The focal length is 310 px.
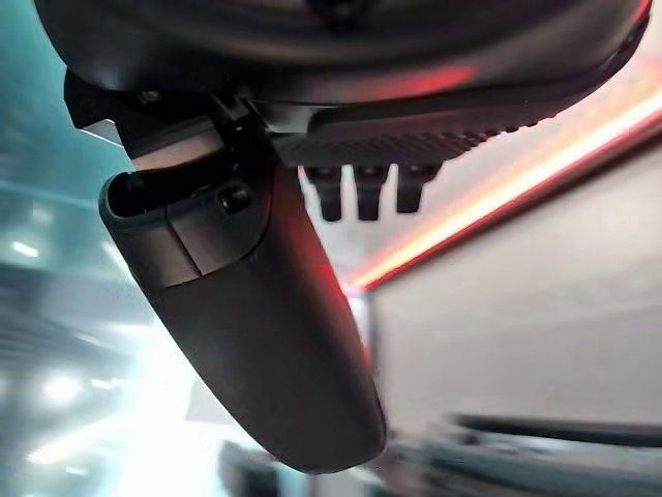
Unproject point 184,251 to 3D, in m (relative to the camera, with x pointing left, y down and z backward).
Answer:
(0.029, -0.002, -0.062)

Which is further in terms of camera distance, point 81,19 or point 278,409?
point 278,409

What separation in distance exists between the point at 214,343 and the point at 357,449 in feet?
0.189

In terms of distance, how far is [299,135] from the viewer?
2.63 inches

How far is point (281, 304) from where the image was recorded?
0.072 metres

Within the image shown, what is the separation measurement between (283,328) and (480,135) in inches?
2.42

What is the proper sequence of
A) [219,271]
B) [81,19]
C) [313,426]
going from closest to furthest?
[81,19]
[219,271]
[313,426]

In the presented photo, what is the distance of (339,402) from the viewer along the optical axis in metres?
0.088

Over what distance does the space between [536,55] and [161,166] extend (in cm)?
6.7

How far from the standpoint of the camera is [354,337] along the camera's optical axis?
8.7cm

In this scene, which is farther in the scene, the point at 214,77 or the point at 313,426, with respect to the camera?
the point at 313,426

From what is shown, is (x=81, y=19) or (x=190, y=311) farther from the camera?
(x=190, y=311)

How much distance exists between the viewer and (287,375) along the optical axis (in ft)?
0.266

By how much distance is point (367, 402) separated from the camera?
9.0 centimetres

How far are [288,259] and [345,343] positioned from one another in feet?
0.096

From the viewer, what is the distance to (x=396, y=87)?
5.3 cm

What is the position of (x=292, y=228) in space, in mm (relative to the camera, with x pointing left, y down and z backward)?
(8, -7, -69)

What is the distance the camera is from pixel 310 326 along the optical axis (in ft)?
0.252

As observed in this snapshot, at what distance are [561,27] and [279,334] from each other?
0.076 m

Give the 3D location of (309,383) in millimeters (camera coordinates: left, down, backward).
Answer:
(5, 34, -84)

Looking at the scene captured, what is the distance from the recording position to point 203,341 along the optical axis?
0.237 ft

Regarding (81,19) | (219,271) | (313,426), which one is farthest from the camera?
(313,426)

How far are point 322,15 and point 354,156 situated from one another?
0.129 ft
